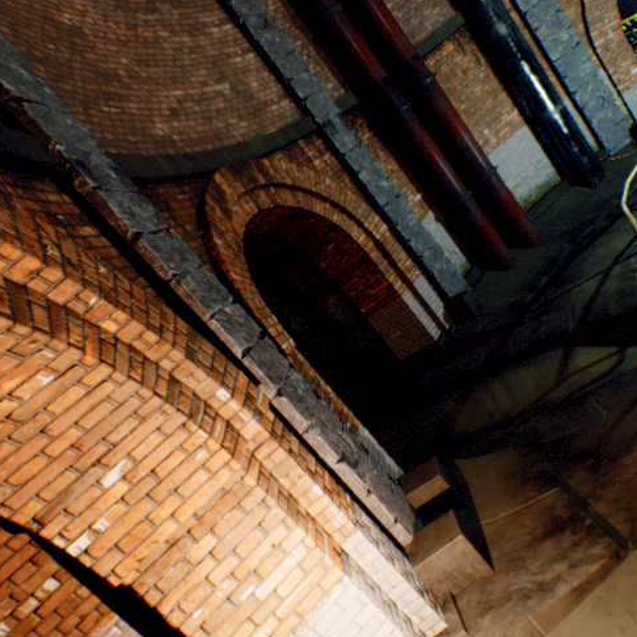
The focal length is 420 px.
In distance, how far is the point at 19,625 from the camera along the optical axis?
2.78 m

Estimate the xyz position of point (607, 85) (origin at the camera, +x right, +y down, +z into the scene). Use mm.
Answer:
(6392, -5127, 9059)

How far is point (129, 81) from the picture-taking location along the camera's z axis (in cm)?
521

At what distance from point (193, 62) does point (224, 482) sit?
6325mm

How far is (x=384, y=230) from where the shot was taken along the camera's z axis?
761cm

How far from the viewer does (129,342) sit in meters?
2.34

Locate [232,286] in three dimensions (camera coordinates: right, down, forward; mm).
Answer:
(-835, -311, 4182)

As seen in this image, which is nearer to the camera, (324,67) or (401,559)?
(401,559)

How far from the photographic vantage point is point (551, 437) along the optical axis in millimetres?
4401

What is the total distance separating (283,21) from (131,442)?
8308 mm

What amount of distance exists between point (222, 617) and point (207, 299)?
2110 mm

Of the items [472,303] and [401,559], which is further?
[472,303]

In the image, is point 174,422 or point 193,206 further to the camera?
point 193,206

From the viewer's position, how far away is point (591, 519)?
3.24m

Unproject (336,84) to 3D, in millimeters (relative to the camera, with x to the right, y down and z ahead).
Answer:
(357, -4470, 8128)

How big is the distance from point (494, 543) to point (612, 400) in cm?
203

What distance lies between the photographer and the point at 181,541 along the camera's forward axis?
2.41 metres

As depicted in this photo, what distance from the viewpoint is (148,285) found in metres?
3.12

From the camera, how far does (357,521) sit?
3.02 m

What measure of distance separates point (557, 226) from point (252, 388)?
838cm

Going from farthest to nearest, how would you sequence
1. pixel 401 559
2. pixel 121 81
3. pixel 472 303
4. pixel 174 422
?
pixel 472 303 → pixel 121 81 → pixel 401 559 → pixel 174 422

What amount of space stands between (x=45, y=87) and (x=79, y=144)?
653 millimetres

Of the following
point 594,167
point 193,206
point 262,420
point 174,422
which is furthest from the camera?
point 594,167
